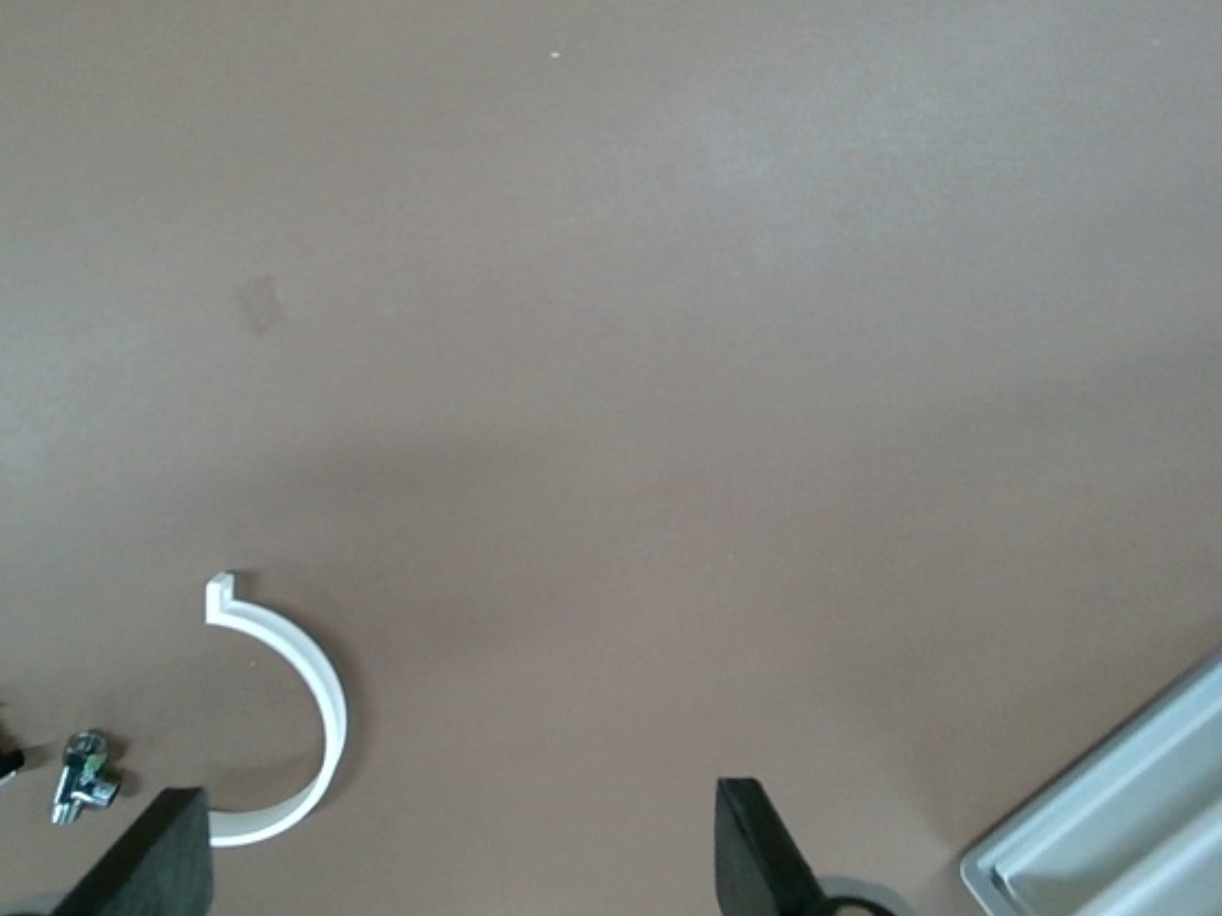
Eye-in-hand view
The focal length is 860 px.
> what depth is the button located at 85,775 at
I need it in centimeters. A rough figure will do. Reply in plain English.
The range from the camera to the button located at 85,775 is 55 centimeters.
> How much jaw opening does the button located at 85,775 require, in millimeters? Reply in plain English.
The physical width of the button located at 85,775 comes out to 37 millimeters.
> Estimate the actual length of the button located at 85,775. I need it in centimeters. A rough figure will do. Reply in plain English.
The real-world length of the button located at 85,775 comes to approximately 6 centimeters.
